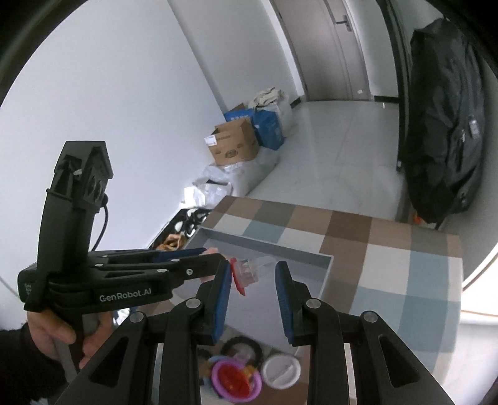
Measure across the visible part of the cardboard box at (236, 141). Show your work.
Real size ≈ 29.3 cm
Endpoints: (209, 150), (255, 135)
Apparent size = √((255 - 209)² + (150 - 135)²) = 48 px
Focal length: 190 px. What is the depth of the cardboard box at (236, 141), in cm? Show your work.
Distance from the camera = focal length × real size / apparent size = 190 × 29.3 / 48 = 116.0 cm
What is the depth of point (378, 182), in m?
0.83
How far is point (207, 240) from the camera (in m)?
0.28
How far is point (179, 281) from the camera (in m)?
0.13
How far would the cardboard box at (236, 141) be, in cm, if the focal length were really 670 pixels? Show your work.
Distance from the camera = focal length × real size / apparent size = 670 × 29.3 / 48 = 409.0 cm
